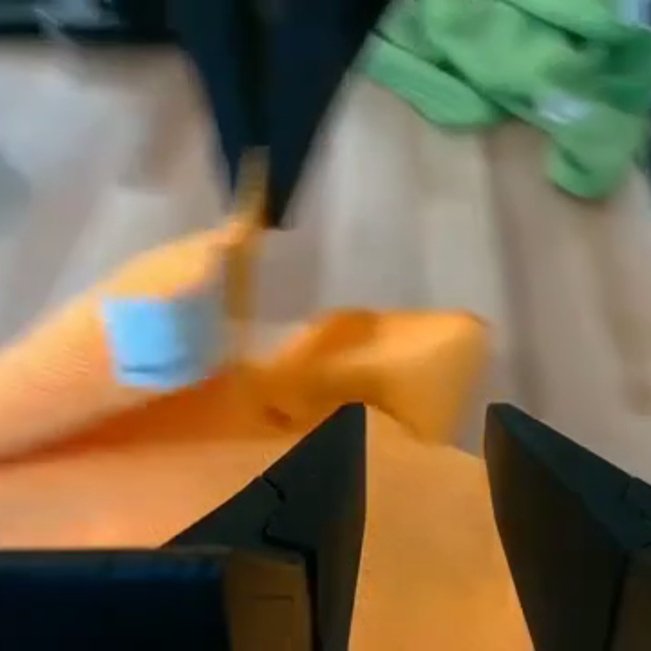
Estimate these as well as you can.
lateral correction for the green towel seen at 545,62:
right
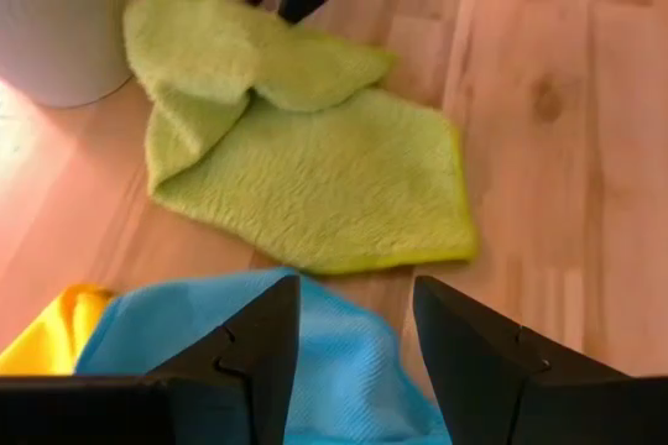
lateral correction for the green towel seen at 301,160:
left
